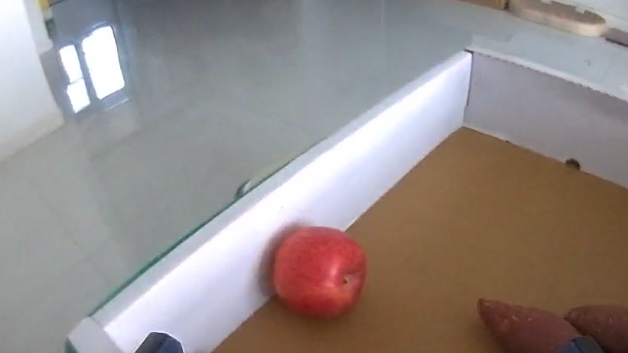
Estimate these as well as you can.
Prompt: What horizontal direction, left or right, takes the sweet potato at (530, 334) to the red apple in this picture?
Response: left

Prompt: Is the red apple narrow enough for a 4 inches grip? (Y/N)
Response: Y

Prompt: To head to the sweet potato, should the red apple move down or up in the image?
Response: down

